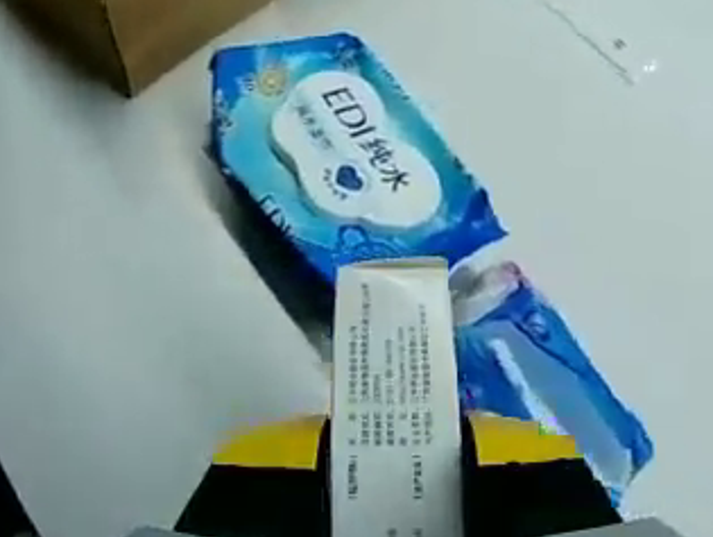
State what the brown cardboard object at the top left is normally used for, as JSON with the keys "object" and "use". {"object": "cardboard box", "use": "storing or shipping goods"}
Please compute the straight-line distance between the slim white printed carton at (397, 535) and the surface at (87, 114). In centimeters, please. ~32.2 cm
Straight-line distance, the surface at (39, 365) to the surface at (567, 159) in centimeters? ~37.5 cm
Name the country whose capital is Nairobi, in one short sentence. Nairobi is the capital of Kenya.
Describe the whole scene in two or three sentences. A gripper with black and yellow jaws holds a slim white carton covered in small printed text over a white surface. Behind it lie a blue soft packet with a white label reading "EDI" and another piece of crumpled blue packaging. Part of a brown cardboard box shows at the top left, and a bit of clear plastic lies at the top right.
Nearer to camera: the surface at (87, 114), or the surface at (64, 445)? The surface at (64, 445)
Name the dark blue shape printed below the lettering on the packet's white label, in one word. Heart
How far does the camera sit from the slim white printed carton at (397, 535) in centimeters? ~8.5 cm
